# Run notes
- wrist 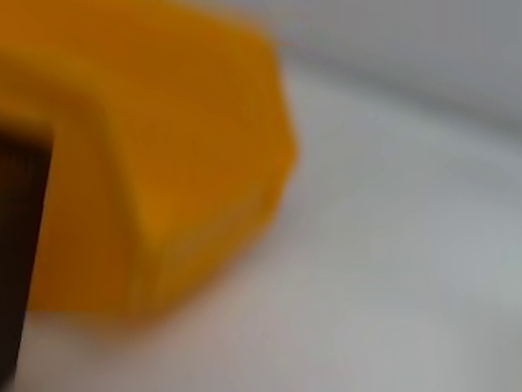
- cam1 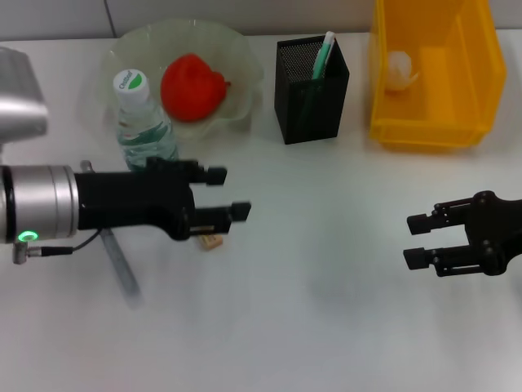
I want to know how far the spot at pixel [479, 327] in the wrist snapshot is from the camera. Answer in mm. 576 mm
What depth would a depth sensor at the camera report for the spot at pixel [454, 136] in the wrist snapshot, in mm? 825 mm
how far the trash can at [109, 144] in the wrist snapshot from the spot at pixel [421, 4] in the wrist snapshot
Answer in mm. 450 mm
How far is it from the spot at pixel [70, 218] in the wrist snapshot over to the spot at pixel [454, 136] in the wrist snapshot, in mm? 465 mm
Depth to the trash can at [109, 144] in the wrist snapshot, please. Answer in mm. 410 mm
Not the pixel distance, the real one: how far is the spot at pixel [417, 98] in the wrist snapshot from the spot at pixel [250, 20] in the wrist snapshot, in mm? 154 mm
